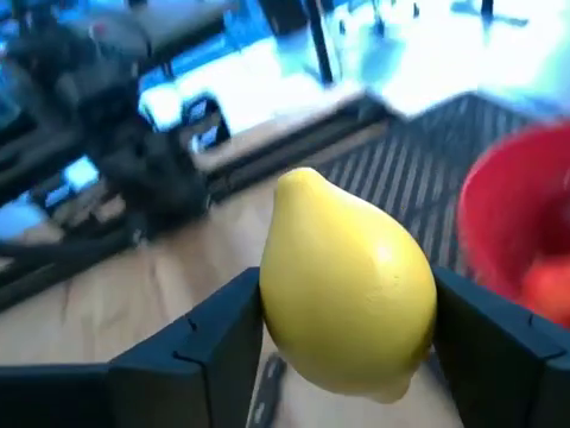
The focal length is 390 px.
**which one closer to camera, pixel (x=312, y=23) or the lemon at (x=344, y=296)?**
the lemon at (x=344, y=296)

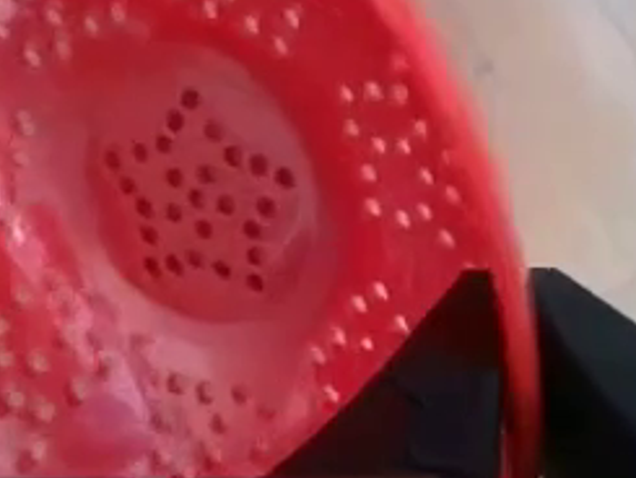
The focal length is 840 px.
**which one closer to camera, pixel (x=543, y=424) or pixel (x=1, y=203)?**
pixel (x=543, y=424)

